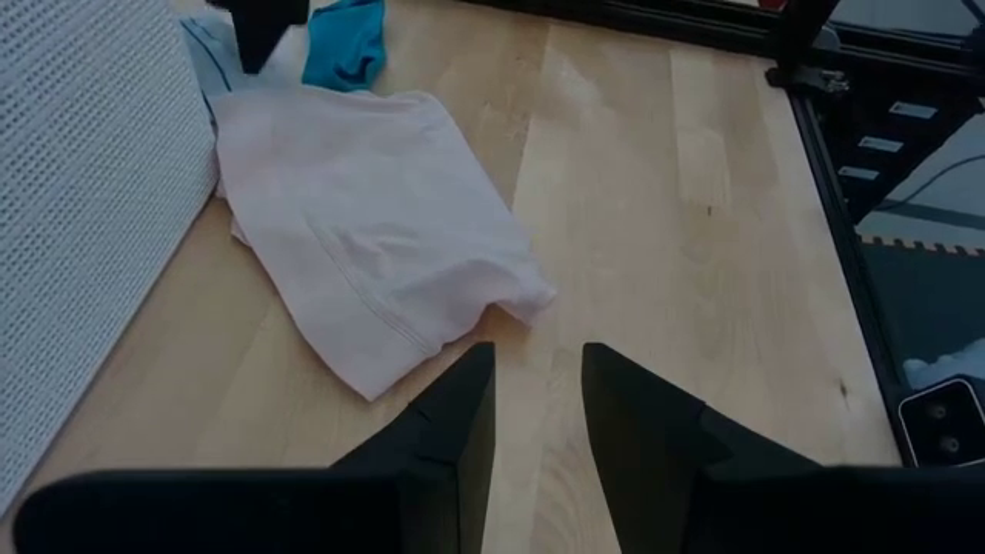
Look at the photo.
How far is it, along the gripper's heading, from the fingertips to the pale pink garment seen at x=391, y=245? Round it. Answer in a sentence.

In the pointing direction, the distance still to close between the jaws and the pale pink garment seen at x=391, y=245 is 20 cm.

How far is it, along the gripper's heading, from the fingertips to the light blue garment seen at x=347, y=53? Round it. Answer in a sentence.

In the pointing direction, the distance still to close between the jaws and the light blue garment seen at x=347, y=53 is 38 cm.

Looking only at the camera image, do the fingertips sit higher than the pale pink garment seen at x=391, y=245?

No.

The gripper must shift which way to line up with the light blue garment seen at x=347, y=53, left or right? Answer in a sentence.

To reach the light blue garment seen at x=347, y=53, the hand has to go left.

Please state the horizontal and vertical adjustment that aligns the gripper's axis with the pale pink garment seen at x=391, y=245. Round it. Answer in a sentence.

The alignment correction needed for the pale pink garment seen at x=391, y=245 in the gripper's frame is 7 cm left and 3 cm down.

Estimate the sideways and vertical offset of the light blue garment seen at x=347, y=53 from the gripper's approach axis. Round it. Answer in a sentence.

The sideways and vertical offset from the gripper's axis to the light blue garment seen at x=347, y=53 is 14 cm left and 10 cm up.

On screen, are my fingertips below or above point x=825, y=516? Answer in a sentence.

The fingertips appear above point x=825, y=516 in the photo.

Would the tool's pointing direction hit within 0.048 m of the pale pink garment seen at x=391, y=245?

no

